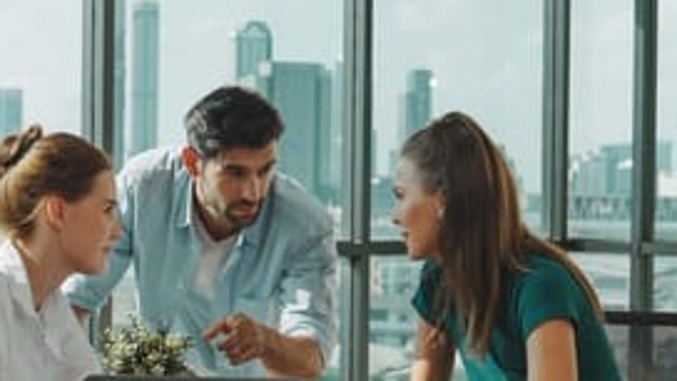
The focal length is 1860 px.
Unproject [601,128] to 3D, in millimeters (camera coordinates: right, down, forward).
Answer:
(1000, -236, 7191)

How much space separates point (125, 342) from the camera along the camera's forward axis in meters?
2.83

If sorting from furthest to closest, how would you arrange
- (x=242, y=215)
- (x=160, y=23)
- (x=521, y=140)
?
1. (x=521, y=140)
2. (x=160, y=23)
3. (x=242, y=215)

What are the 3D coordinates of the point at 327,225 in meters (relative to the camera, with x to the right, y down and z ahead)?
(-0.03, 0.08, 4.14)

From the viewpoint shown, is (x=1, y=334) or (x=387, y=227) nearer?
(x=1, y=334)

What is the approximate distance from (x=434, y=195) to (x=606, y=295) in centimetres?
421

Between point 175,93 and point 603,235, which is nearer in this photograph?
point 175,93

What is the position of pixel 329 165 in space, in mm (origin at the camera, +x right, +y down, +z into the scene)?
(-29, -82, 6160)

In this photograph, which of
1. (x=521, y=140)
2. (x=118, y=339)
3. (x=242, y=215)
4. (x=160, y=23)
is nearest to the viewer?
(x=118, y=339)

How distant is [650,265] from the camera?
702 centimetres

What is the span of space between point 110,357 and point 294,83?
3.24m

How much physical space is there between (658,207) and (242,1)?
2.04m

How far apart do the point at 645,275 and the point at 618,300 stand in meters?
0.14

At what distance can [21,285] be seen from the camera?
298cm

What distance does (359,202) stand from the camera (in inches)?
244

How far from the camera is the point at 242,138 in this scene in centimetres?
374

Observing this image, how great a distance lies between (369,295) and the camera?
6243 mm

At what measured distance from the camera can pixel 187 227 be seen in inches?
159

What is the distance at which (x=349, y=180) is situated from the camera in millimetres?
6214

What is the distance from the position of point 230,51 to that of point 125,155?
60 centimetres

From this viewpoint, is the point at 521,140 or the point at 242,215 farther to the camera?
the point at 521,140

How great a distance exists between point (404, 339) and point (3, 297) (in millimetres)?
3572

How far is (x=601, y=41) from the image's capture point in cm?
717
